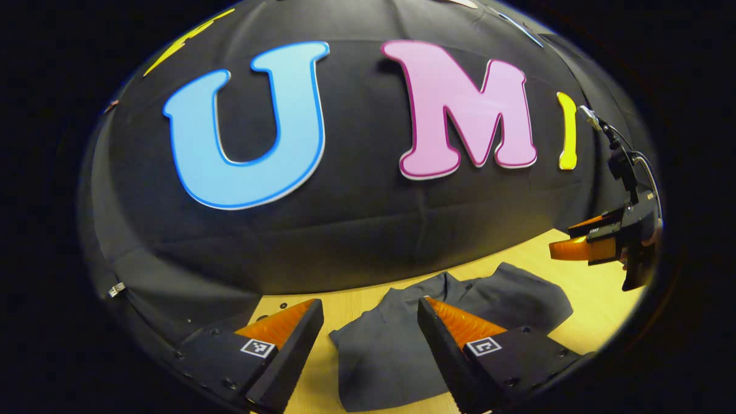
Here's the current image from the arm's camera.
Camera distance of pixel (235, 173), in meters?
0.255 meters
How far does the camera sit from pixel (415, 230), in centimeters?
37.9 centimeters
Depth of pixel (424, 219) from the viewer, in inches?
14.5 inches
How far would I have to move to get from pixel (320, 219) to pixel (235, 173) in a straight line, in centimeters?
17.2 centimeters
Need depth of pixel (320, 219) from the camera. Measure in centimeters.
33.1 centimeters
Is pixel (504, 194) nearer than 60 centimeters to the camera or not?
yes
